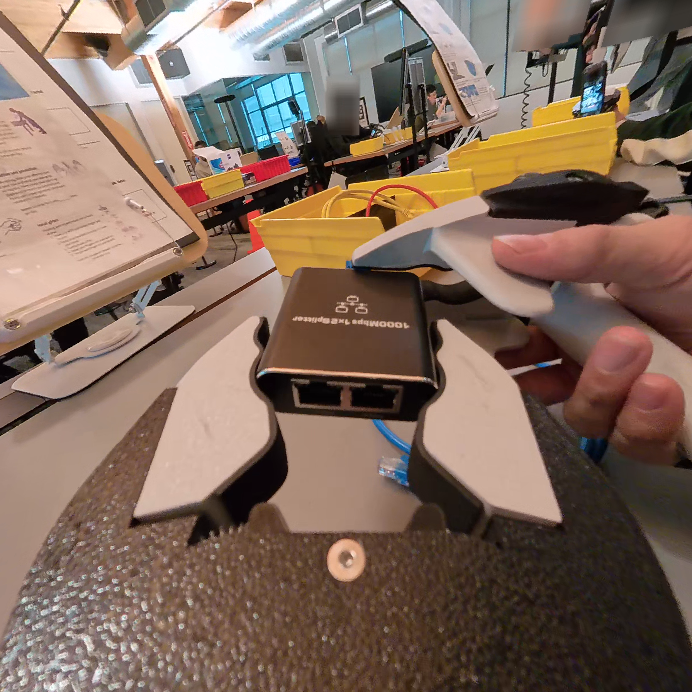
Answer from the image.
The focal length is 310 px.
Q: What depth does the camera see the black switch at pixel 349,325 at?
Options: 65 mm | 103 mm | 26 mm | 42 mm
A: 103 mm
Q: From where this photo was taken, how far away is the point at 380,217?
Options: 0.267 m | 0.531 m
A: 0.531 m
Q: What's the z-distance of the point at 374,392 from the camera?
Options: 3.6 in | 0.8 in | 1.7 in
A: 3.6 in
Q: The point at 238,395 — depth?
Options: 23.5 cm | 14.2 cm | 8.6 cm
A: 8.6 cm
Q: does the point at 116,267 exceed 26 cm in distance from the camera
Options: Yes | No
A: Yes
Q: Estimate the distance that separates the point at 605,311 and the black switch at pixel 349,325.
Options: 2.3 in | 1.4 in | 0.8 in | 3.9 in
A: 3.9 in
